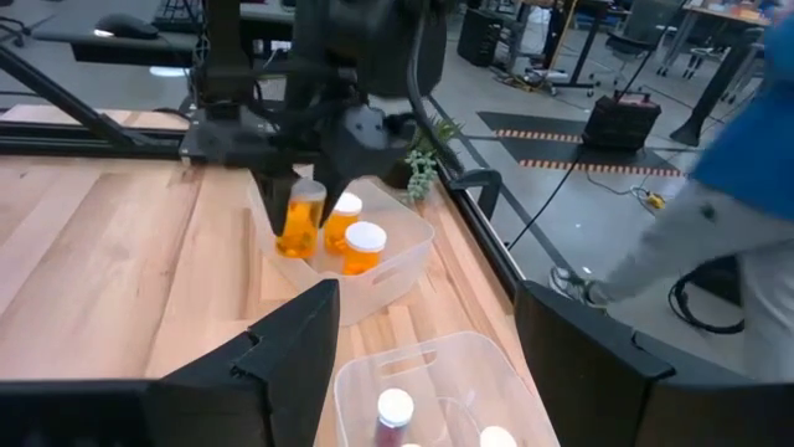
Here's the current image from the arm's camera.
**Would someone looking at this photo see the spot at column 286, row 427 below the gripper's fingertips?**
Yes

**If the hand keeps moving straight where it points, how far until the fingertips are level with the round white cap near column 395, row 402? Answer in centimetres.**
13.6 cm

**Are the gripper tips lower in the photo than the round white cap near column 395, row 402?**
No

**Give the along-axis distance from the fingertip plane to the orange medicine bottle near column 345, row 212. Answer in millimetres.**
356 mm

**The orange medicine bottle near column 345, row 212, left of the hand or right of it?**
Left

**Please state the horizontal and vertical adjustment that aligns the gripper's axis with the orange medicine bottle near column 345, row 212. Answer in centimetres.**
Left by 6.8 cm / down by 9.7 cm

